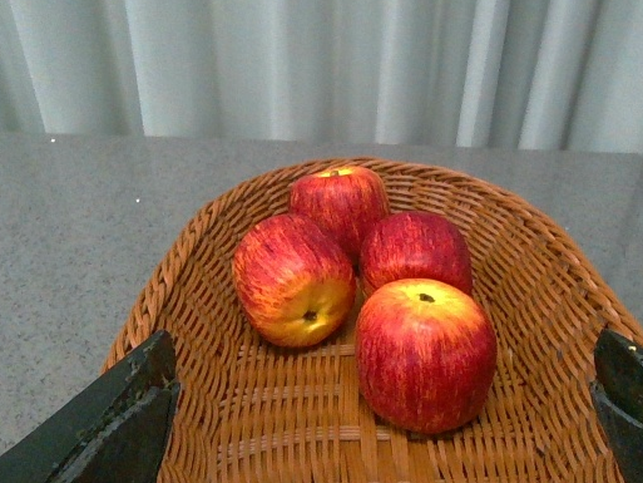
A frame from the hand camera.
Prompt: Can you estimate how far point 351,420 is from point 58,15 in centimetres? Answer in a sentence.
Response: I get 58.4 cm.

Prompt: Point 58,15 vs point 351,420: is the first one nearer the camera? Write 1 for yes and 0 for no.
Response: 0

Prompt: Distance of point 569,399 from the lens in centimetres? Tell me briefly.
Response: Approximately 24.0 cm.

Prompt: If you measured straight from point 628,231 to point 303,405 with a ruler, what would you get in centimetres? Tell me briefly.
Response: Roughly 35.4 cm in a straight line.

